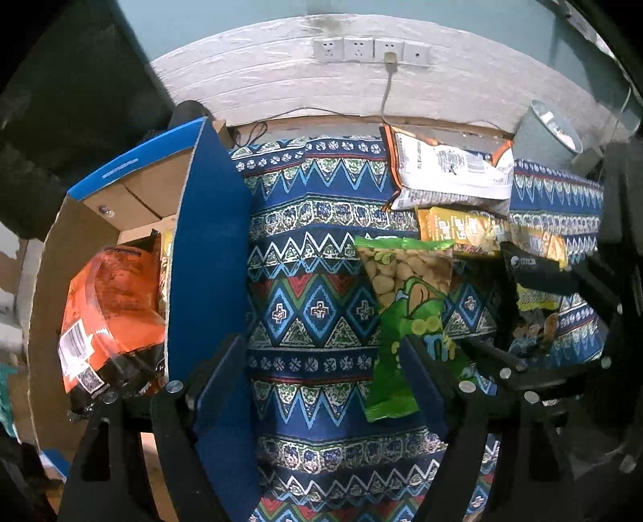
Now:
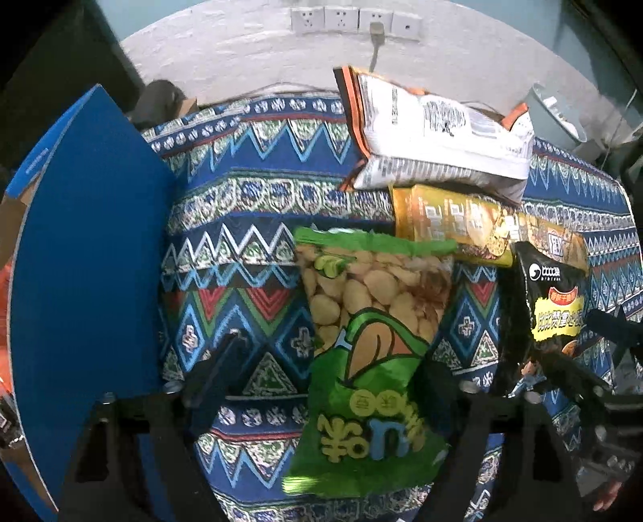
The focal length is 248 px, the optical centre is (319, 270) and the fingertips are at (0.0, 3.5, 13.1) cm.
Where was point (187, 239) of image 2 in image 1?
[272, 243]
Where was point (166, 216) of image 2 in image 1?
[248, 225]
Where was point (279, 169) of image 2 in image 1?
[340, 195]
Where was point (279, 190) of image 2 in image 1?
[342, 210]
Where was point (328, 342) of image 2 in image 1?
[388, 303]
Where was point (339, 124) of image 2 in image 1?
[378, 162]
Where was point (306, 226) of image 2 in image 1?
[361, 235]
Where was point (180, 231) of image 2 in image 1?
[264, 236]
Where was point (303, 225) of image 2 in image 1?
[359, 234]
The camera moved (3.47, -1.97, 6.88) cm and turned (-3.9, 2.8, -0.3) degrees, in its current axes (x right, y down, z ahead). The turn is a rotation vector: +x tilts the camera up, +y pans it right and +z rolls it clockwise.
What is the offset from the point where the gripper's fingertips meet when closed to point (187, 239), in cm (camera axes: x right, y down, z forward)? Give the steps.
In image 1: (272, 243)
Lens distortion: too large to triangulate
Estimated depth ≈ 14.7 cm
Right of the camera ≈ -8.8 cm
Down from the camera ≈ -2.0 cm
Offset = (right, down, depth) - fingertips = (-8.8, -2.0, 14.7) - (0.0, 3.5, 13.1) = (-8.8, -5.5, 1.6) cm
If I closed now, would that point be between the fingertips? no
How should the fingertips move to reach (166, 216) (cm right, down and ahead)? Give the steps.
In image 1: (248, 225)
Lens distortion: too large to triangulate
Estimated depth ≈ 15.7 cm
Right of the camera ≈ -11.5 cm
Down from the camera ≈ -4.1 cm
Offset = (right, down, depth) - fingertips = (-11.5, -4.1, 15.7) - (0.0, 3.5, 13.1) = (-11.5, -7.6, 2.6) cm
If I closed now, would that point be between the fingertips? no
